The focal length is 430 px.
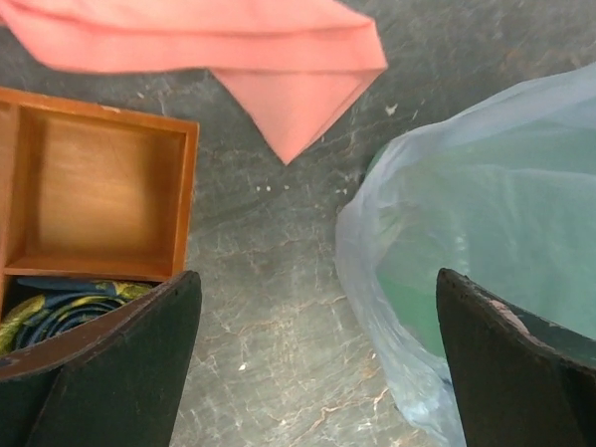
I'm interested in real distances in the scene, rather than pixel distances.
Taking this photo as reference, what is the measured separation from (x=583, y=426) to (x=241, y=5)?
0.961 feet

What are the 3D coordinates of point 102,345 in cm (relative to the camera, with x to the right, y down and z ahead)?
(-3.8, 2.4, 8.6)

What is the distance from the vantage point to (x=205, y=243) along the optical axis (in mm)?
300

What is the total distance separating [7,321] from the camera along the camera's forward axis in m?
0.216

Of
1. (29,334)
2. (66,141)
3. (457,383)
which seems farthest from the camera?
(66,141)

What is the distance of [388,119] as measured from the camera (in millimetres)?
337

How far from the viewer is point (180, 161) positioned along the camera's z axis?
27.8 cm

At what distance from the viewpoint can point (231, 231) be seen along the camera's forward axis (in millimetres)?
306

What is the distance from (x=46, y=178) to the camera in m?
0.263

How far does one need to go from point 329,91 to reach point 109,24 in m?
0.147

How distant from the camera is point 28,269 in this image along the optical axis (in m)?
0.224

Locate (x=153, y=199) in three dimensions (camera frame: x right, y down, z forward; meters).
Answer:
(-0.093, -0.015, 0.283)

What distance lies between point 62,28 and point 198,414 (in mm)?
262

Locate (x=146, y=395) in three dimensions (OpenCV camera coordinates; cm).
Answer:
(-3.6, 4.1, 10.5)

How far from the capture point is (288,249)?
1.050ft

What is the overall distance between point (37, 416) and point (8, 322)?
0.183 meters

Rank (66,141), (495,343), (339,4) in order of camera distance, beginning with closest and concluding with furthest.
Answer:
1. (495,343)
2. (66,141)
3. (339,4)

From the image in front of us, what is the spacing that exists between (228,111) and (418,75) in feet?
0.519

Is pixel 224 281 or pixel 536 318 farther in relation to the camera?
pixel 224 281

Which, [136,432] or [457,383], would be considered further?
[457,383]

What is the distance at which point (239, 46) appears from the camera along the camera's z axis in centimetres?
28.8

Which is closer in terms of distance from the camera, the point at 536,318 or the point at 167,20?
the point at 536,318
